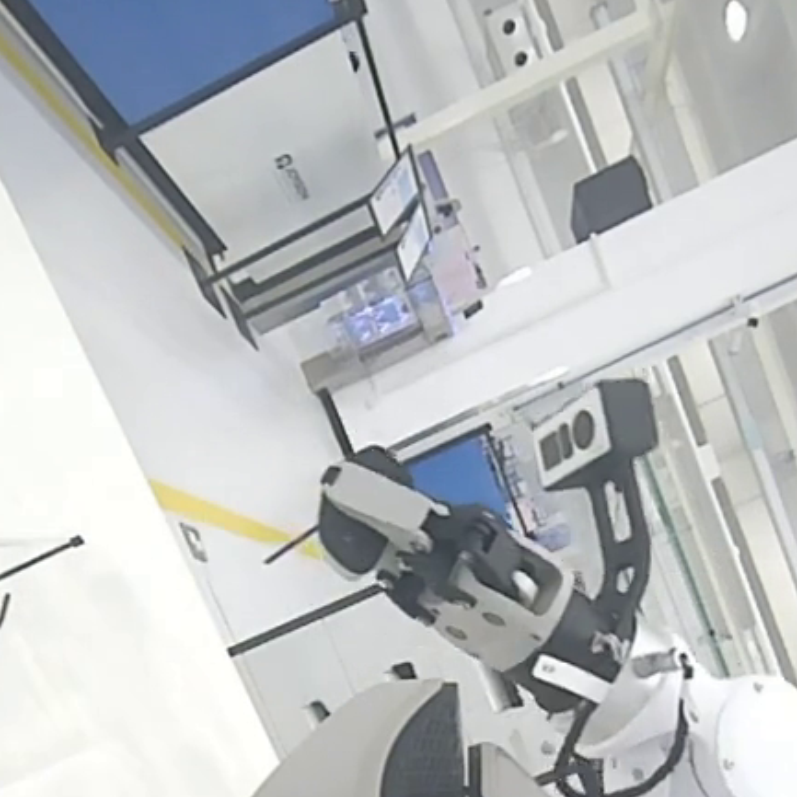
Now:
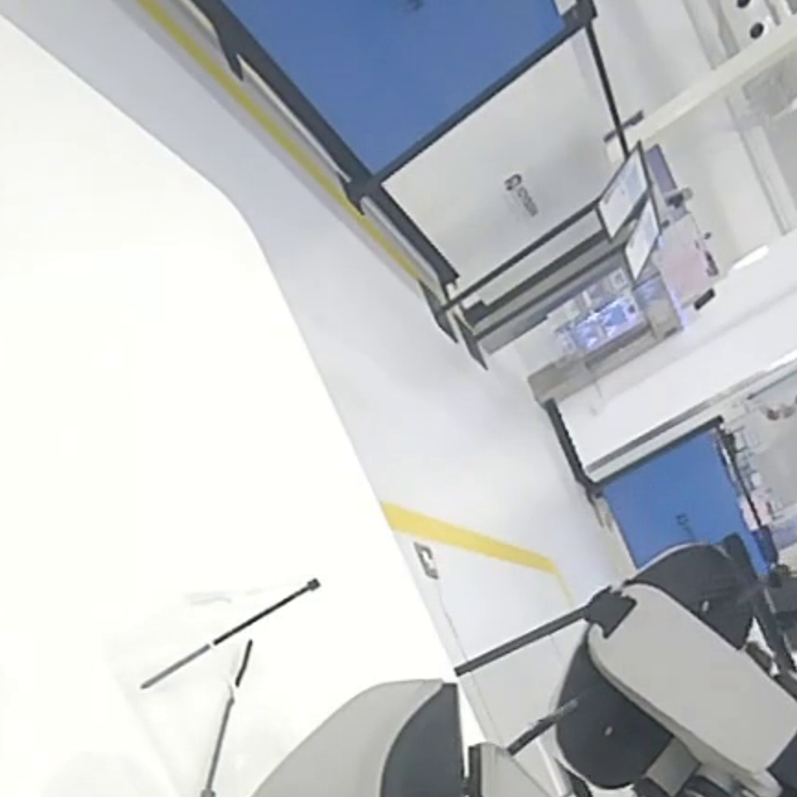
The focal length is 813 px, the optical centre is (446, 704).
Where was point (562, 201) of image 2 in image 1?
[333, 190]
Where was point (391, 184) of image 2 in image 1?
[150, 140]
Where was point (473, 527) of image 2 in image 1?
[244, 510]
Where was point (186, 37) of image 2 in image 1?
out of view
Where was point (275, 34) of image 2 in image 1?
out of view
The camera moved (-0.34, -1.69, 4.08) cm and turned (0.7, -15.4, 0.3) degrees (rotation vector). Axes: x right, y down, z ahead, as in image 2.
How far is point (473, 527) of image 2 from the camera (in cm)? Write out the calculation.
Same point in image 1: (244, 510)
Lens distortion: small
Without the rotation = (244, 510) rotated by (-0.7, 15.4, -0.3) degrees = (466, 527)
Disparity in x = 466 - 473 = -7 px, too small to triangulate
Depth by eye ~ 227.8 cm
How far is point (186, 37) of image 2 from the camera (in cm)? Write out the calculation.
Same point in image 1: out of view, so can't triangulate
Depth by eye ~ 187.5 cm
